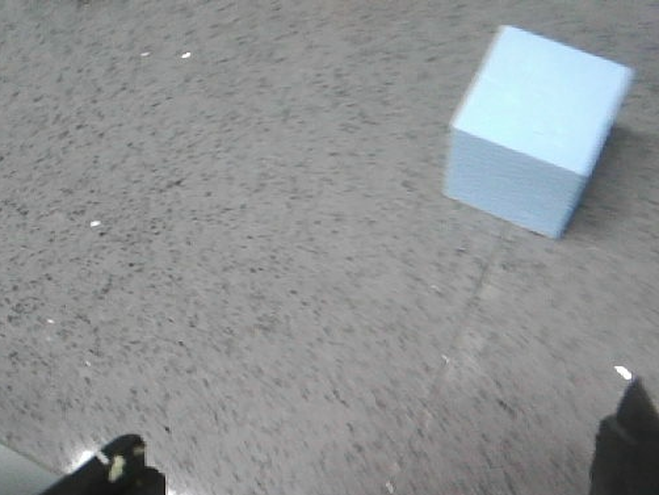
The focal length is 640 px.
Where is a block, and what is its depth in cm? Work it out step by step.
Pixel: (536, 114)
Opposite edges: (463, 99), (596, 157)
Apparent size = √((596 − 463)² + (157 − 99)²) = 145 px
True size ≈ 6.2 cm
Distance = focal length × true size / apparent size = 640 × 6.2 / 145 = 27.4 cm
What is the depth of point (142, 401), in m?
0.301
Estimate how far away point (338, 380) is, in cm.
30.0
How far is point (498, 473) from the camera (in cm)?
28.1
